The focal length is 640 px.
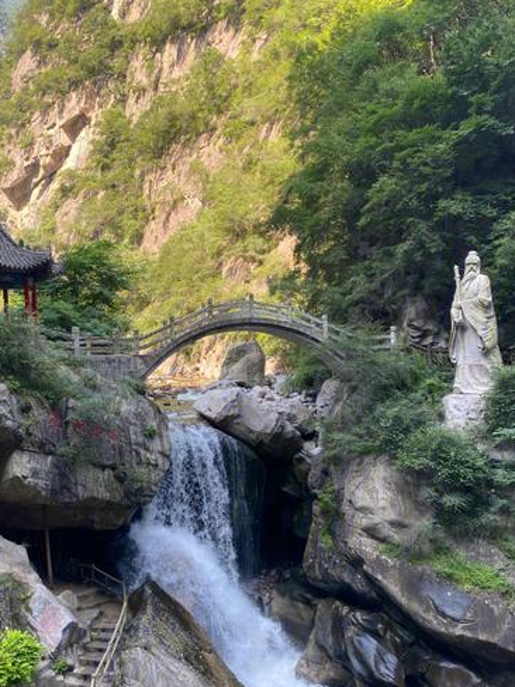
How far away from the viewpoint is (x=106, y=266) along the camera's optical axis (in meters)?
24.3

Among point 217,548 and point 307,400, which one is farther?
point 307,400

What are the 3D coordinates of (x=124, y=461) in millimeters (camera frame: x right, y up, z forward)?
(-3177, -2807, 14979)

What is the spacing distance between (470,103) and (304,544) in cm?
1409

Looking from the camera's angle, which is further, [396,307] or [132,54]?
[132,54]

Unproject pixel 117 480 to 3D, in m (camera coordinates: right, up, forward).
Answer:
(-3.31, -3.24, 14.78)

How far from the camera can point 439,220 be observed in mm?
19008

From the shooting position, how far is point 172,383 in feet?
108

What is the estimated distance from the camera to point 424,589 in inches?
518

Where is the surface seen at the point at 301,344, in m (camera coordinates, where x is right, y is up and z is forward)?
(1.39, -0.03, 20.16)

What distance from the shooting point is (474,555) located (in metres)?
13.6

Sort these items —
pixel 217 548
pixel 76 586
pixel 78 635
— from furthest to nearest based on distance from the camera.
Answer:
pixel 217 548
pixel 76 586
pixel 78 635

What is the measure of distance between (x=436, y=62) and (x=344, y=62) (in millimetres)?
3681

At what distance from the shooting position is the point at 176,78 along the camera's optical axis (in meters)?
51.5

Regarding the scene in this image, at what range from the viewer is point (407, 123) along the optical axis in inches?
800

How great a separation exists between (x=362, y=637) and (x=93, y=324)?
1324cm

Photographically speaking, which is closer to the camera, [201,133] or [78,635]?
[78,635]

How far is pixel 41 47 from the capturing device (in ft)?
205

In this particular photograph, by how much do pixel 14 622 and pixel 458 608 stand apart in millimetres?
8476

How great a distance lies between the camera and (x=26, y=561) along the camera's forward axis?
493 inches

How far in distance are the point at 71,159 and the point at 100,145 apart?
4.84 m

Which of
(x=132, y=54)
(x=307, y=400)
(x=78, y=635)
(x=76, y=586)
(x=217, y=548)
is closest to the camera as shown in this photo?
(x=78, y=635)

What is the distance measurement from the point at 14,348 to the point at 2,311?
4.62 ft
